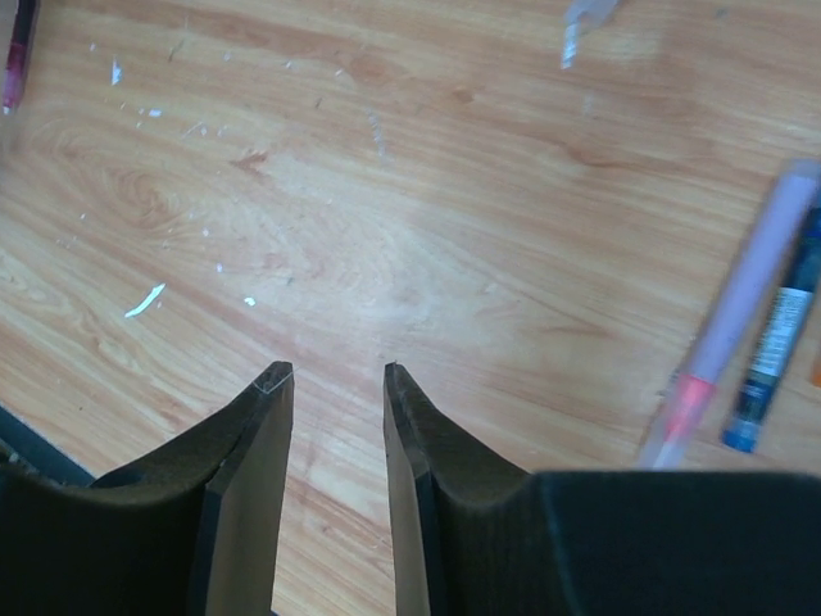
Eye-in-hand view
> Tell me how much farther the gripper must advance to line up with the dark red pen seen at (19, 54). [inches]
Roughly 10.6 inches ahead of the tips.
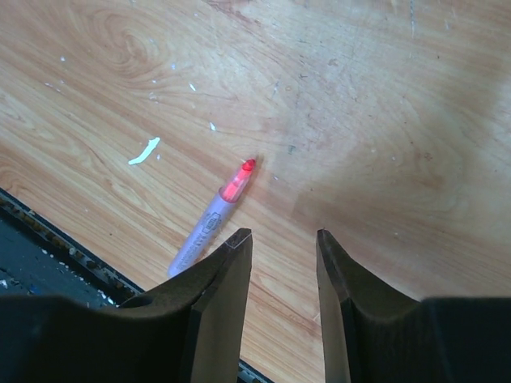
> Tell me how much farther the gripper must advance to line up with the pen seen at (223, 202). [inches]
Roughly 1.3 inches ahead of the tips.
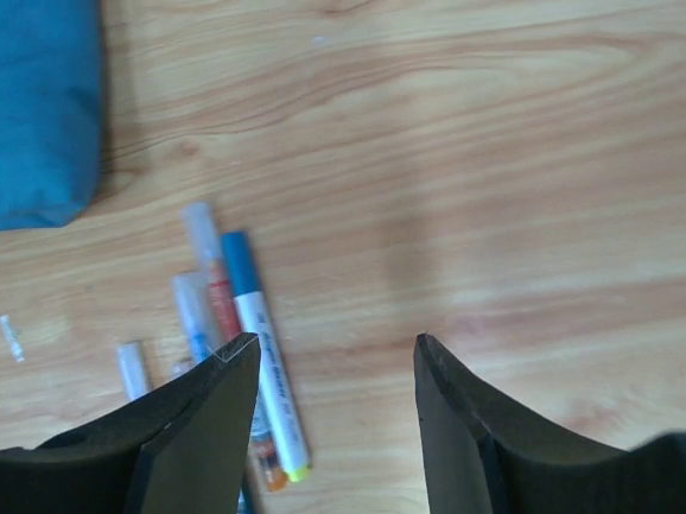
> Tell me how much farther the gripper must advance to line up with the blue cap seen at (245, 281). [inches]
Roughly 2.9 inches ahead of the tips.
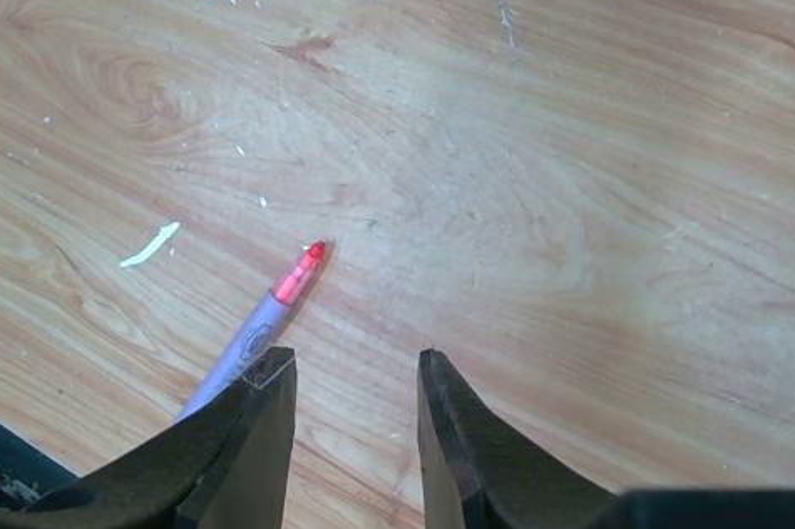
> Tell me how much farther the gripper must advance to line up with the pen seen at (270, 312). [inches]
Roughly 2.9 inches ahead of the tips.
